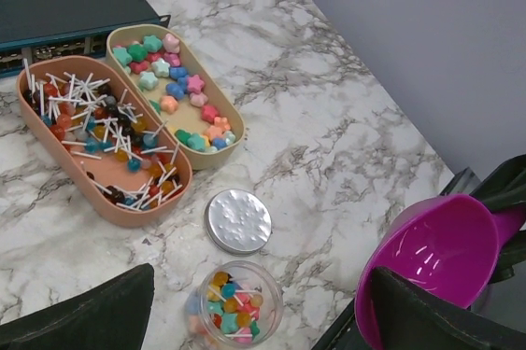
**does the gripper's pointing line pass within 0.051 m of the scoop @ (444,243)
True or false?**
false

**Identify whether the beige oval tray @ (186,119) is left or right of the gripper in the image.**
left

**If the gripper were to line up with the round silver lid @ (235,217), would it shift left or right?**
left

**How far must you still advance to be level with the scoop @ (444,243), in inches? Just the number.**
1.6

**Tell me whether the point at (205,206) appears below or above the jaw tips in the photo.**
above

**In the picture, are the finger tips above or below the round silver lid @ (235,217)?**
below

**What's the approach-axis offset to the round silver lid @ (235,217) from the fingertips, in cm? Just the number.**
21.1

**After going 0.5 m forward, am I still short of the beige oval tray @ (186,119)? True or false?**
false

